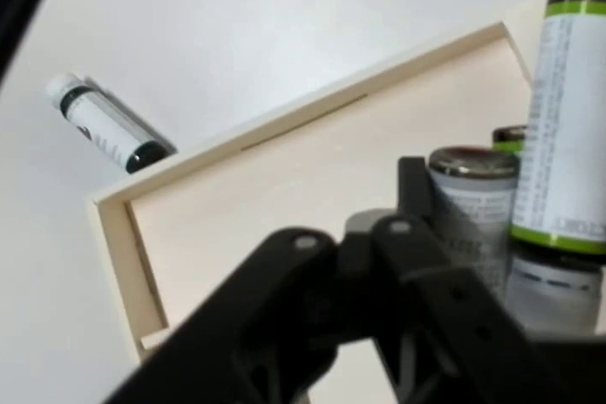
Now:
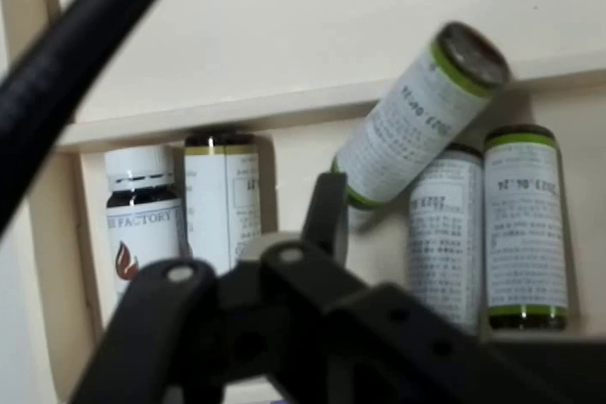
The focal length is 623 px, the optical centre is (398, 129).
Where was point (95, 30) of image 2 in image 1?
moved
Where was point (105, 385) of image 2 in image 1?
on the gripper
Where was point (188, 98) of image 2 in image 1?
hidden
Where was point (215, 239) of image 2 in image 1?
hidden
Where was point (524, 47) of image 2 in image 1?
hidden
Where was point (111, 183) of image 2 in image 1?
hidden
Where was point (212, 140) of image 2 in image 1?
hidden
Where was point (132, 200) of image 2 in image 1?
hidden
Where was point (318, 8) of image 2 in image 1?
[297, 216]
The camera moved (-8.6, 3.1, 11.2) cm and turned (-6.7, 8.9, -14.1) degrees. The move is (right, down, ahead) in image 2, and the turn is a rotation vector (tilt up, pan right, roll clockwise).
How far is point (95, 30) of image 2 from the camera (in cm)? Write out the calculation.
Same point in image 1: it moved, so can't triangulate
Depth ≈ 8.2 cm
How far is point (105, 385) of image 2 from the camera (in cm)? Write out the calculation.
Same point in image 1: it moves with the camera, so can't triangulate
Depth ≈ 8.3 cm
